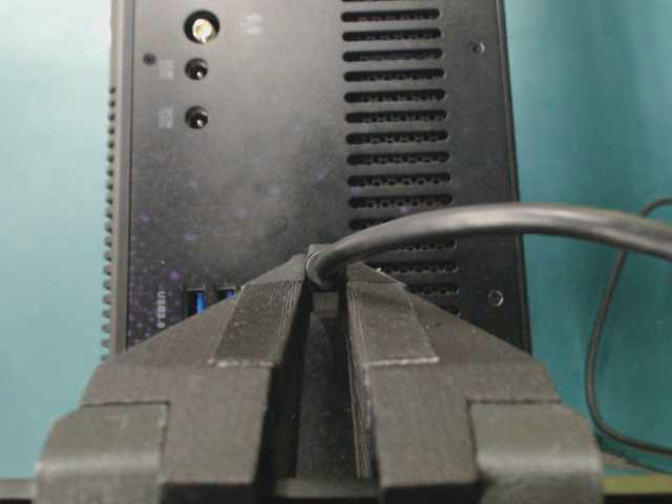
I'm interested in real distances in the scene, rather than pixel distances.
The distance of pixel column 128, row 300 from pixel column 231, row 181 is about 0.047 m.
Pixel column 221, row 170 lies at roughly 0.208 m from the camera.
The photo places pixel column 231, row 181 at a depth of 0.207 m.
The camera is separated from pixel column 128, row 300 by 0.198 m.
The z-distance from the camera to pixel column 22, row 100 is 0.397 m.
